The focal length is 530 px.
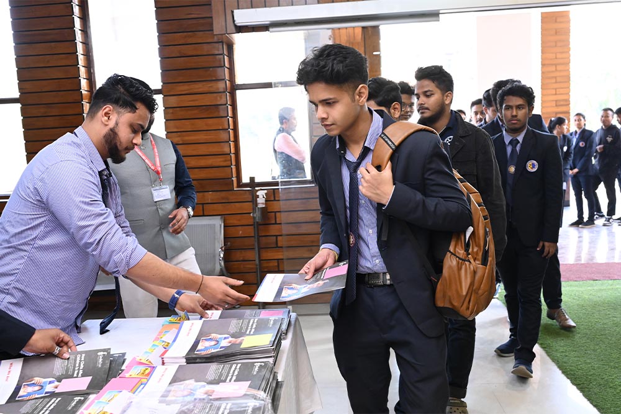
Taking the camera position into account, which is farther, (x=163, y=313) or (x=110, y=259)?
(x=163, y=313)

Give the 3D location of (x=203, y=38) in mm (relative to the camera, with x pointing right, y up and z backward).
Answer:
(-953, 1502, -4676)

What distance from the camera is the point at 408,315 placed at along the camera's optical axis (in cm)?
168

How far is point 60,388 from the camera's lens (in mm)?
1443

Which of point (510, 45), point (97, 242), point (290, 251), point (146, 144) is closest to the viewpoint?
point (97, 242)

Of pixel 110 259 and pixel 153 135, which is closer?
pixel 110 259

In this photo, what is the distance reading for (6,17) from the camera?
495 centimetres

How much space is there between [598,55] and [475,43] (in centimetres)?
281

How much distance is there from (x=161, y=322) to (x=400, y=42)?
10.6ft

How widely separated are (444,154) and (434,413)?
83 cm

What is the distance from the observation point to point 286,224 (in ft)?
14.7

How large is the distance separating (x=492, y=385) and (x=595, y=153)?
22.7ft

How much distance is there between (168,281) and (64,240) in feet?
1.16

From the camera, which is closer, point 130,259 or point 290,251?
point 130,259

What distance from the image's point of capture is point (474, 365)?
3.41 m

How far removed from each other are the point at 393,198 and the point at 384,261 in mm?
226

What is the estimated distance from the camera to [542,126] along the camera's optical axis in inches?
175

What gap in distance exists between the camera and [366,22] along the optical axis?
4332 millimetres

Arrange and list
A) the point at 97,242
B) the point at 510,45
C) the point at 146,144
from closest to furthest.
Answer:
1. the point at 97,242
2. the point at 146,144
3. the point at 510,45

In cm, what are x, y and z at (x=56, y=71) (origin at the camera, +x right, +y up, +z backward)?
(-229, 122, -475)

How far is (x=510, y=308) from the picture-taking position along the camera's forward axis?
3.45 m

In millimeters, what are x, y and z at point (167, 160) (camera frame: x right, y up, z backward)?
(-882, 288, -3254)

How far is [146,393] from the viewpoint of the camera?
1276 millimetres
